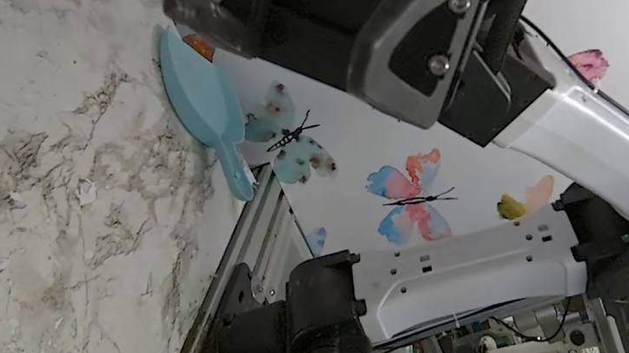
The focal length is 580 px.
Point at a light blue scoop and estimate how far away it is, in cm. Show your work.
Pixel: (204, 103)
Endpoints: (165, 30), (253, 191)
Size in pixels = √((253 − 165)² + (191 − 30)²) = 183 px
True size ≈ 20.2 cm
Distance from the camera = focal length × true size ÷ size in pixels = 580 × 20.2 ÷ 183 = 64.0 cm
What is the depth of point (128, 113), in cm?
56.6
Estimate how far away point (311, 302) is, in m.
0.510
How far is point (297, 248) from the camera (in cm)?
84.6
